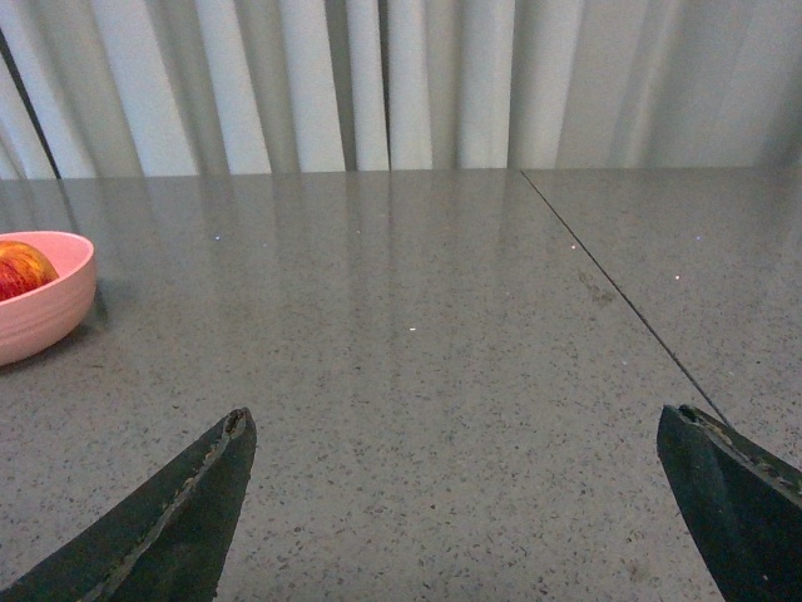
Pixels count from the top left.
* **sideways offset of the apple @ (19,266) from fingertips (centimetres):** left by 26
* **fingers to the apple @ (19,266) forward along the approach axis (centimetres):** 22
* **remaining gripper advance to the bowl @ (44,307) (centimetres):** 18
